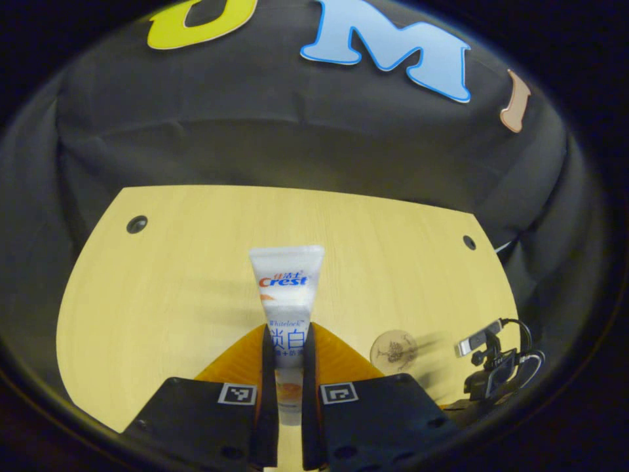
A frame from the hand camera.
The distance from the camera to the spot at pixel (179, 143) exceeds that to the spot at pixel (217, 368) by 361 mm.
The distance from the camera to the spot at pixel (220, 322) exceeds that to the spot at pixel (340, 377) by 213 mm.
The distance from the camera to the spot at pixel (150, 318) exceeds that to the spot at pixel (261, 348) by 147 mm.
The distance from the camera to the spot at pixel (156, 208) exceeds that to the toothpaste at (285, 295) by 298 mm.
